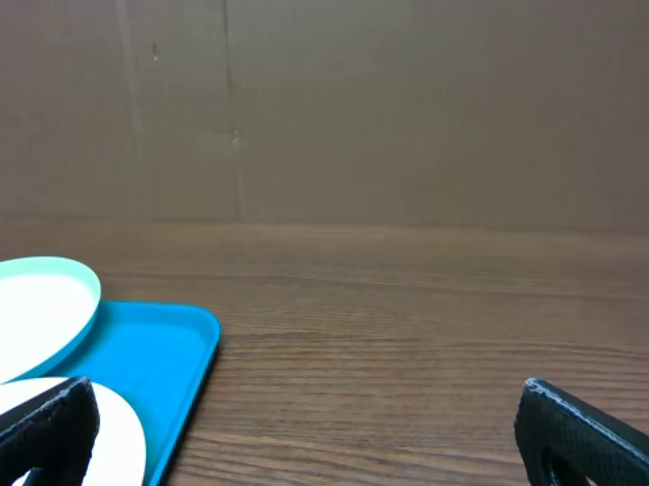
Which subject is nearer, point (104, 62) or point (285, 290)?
point (285, 290)

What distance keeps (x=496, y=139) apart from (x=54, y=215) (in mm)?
649

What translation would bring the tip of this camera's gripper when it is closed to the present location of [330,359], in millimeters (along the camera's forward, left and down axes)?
(280, -9, 65)

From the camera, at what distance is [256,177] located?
1.995 ft

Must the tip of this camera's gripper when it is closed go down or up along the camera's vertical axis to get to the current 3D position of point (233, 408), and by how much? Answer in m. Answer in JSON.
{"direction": "down", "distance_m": 0.090}

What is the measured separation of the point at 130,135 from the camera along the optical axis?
1.953 feet

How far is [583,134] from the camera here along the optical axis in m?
0.554

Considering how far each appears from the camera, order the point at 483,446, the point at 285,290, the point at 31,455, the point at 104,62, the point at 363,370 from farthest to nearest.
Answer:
1. the point at 104,62
2. the point at 285,290
3. the point at 363,370
4. the point at 483,446
5. the point at 31,455

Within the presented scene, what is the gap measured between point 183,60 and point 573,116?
490 millimetres

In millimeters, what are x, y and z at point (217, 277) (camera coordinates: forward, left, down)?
(495, 123, 39)

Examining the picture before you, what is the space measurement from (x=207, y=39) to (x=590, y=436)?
57.4cm

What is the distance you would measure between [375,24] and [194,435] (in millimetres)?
471

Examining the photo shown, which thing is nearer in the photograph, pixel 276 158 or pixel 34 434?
pixel 34 434

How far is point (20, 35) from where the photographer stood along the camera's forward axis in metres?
0.548

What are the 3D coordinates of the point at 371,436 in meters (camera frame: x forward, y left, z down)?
(0.305, -0.032, 0.134)

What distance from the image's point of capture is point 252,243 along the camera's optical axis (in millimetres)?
574

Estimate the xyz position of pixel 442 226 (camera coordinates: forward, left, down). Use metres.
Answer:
(0.621, -0.164, -0.024)

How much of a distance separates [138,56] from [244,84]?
0.141 m

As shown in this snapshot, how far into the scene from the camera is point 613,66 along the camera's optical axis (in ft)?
1.700

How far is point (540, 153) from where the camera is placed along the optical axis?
568 millimetres

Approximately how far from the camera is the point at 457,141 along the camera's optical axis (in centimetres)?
56.8

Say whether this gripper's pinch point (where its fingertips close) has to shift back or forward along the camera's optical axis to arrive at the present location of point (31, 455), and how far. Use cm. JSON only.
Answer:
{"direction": "back", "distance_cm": 2.3}

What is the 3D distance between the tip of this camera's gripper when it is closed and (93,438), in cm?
4.6

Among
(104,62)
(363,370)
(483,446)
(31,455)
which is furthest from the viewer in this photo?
(104,62)

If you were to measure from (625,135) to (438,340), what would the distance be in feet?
1.239

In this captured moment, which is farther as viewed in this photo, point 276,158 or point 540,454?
point 276,158

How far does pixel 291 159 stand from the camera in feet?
1.949
